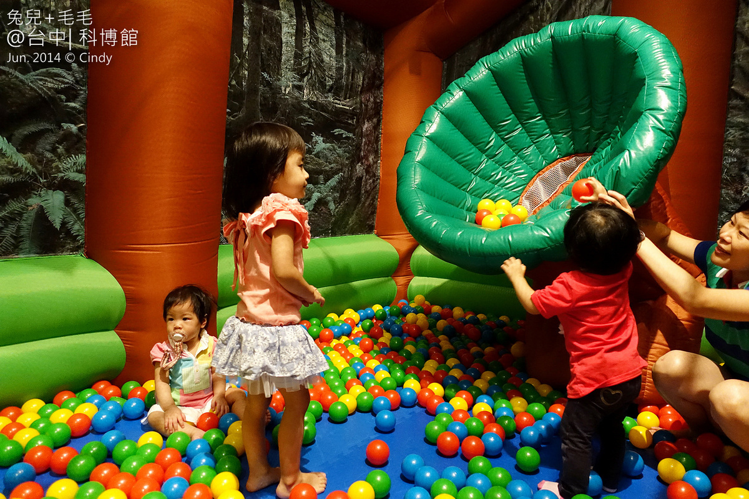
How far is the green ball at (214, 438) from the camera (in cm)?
189.4
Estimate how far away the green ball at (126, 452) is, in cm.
181.7
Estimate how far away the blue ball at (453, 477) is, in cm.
168.1
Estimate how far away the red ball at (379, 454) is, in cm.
184.0
